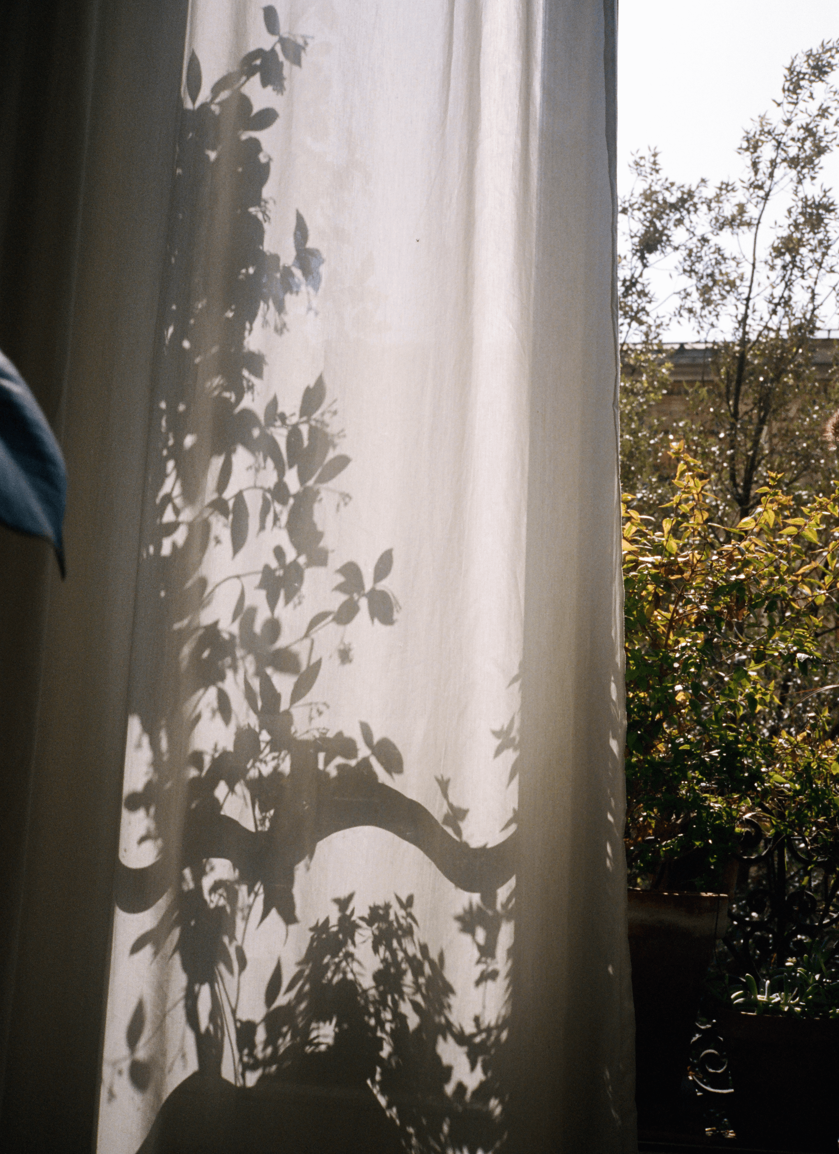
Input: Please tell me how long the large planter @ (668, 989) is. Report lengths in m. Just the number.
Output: 0.38
